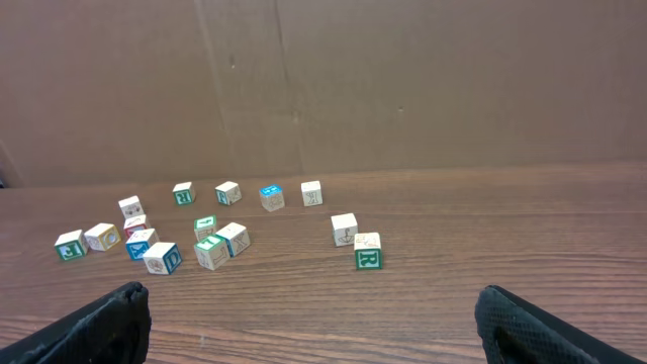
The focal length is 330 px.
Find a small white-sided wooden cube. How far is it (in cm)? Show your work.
Position in the image: (345, 222)
Endpoints: (342, 214), (347, 244)
Size in pixels = √((347 - 342)² + (244 - 214)²) = 30 px
Physical size ≈ 3.9 cm
Distance from the camera = focal length · physical size / size in pixels = 330 · 3.9 / 30 = 42.9 cm
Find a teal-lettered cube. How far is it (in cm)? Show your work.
Position in the image: (367, 241)
Endpoints: (366, 234), (370, 269)
Size in pixels = √((370 - 366)² + (269 - 234)²) = 35 px
Physical size ≈ 4.0 cm
Distance from the camera = focal length · physical size / size in pixels = 330 · 4.0 / 35 = 37.7 cm
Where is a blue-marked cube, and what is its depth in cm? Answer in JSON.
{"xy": [145, 238], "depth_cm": 45.3}
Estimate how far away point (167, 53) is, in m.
0.613
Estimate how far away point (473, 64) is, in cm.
52.9
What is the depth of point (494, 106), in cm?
55.1
